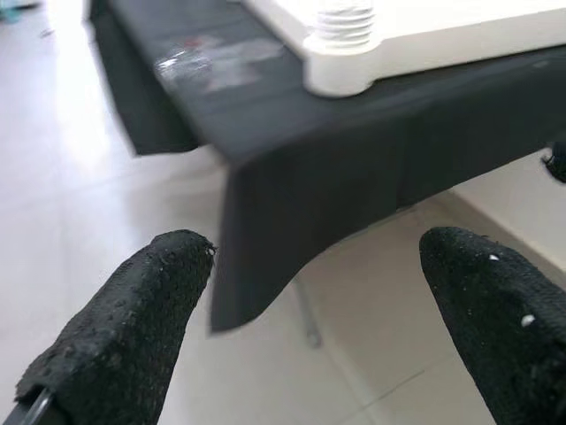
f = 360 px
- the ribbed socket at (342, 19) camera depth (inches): 11.3
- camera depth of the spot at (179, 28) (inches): 18.1
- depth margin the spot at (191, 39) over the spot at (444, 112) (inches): 4.8
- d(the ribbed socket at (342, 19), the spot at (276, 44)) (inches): 5.0
